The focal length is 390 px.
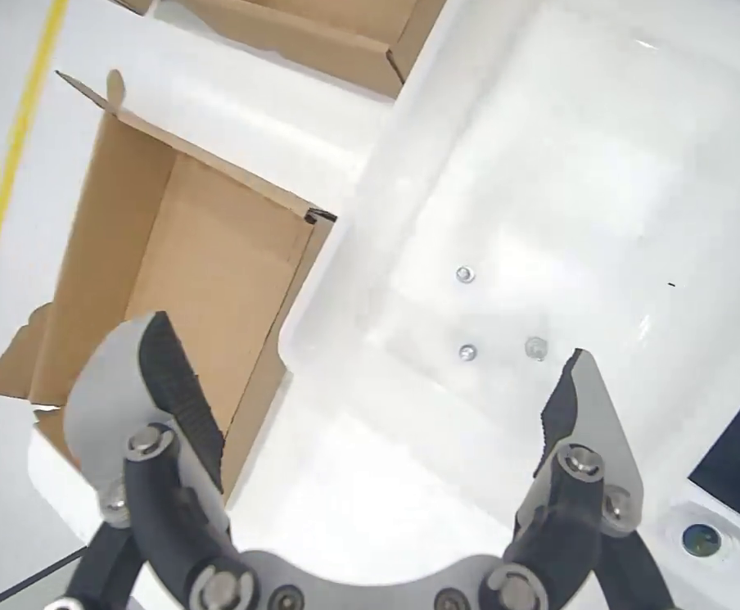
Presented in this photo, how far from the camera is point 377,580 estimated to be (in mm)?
319

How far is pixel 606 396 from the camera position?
0.100 meters

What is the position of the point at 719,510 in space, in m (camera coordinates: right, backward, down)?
(0.477, -0.486, 0.278)

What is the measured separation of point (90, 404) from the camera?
7.8 centimetres

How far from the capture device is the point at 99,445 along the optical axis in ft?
0.244

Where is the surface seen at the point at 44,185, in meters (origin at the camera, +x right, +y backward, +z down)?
(-1.316, -1.543, -0.487)

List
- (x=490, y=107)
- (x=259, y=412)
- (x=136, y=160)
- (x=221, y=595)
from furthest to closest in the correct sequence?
(x=136, y=160) → (x=259, y=412) → (x=490, y=107) → (x=221, y=595)

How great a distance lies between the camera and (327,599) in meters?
0.055

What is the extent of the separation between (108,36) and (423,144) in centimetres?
170.7

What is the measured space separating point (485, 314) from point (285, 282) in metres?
0.170

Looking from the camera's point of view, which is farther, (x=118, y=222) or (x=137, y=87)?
(x=137, y=87)

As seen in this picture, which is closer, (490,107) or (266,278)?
(490,107)

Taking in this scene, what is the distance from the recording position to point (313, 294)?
0.760 feet

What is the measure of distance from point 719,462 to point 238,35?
0.755 meters

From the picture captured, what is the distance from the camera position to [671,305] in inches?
9.60

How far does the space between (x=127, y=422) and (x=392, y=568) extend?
0.319 m

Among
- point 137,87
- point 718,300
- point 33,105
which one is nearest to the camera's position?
point 718,300

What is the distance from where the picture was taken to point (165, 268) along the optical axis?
394 mm

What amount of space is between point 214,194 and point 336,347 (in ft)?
0.609

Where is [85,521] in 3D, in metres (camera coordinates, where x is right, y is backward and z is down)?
(-0.362, -0.458, 0.273)

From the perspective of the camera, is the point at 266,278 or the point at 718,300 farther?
the point at 266,278

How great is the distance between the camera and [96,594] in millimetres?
65

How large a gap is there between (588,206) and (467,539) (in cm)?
26.0
